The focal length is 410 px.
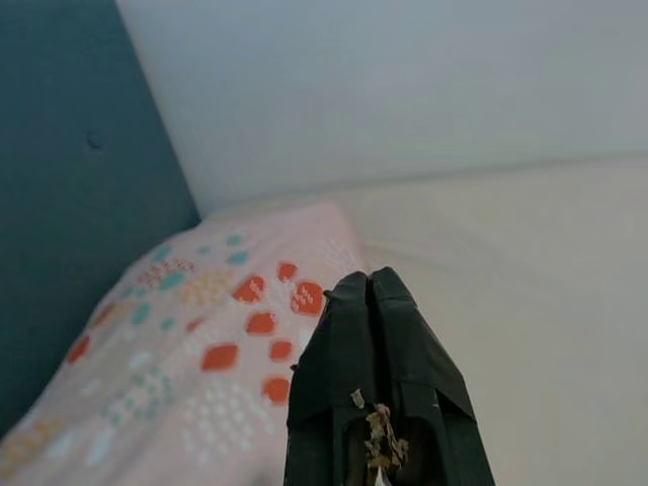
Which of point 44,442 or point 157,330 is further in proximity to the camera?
point 157,330

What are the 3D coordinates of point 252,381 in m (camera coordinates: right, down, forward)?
(-0.055, 0.111, 0.316)

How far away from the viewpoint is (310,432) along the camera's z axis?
0.06 m

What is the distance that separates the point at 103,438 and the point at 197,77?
0.68 m

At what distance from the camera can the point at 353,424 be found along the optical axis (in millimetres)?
63

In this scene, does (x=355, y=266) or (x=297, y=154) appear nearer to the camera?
(x=355, y=266)

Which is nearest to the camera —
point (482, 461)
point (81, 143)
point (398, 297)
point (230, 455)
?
point (482, 461)

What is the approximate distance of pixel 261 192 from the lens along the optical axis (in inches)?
35.10

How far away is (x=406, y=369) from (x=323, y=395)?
1.4 cm

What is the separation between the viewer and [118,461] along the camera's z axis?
27.4 cm

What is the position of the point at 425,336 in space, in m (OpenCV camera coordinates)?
(0.019, 0.018, 0.075)

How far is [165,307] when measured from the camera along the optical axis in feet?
1.34

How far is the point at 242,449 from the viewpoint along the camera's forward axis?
0.911ft

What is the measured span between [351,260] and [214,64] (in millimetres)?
527

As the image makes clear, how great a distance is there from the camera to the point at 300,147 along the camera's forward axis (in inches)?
32.98

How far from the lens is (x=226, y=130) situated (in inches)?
32.79

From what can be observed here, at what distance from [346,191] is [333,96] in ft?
0.64

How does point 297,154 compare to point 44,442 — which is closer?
point 44,442

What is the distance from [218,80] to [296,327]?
1.978 feet

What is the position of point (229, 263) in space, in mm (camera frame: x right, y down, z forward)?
(-104, 29, 450)

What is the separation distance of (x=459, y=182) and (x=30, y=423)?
30.30 inches

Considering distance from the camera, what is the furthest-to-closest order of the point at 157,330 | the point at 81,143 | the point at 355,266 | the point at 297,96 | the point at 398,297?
1. the point at 297,96
2. the point at 81,143
3. the point at 355,266
4. the point at 157,330
5. the point at 398,297

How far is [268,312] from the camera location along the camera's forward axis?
377 mm
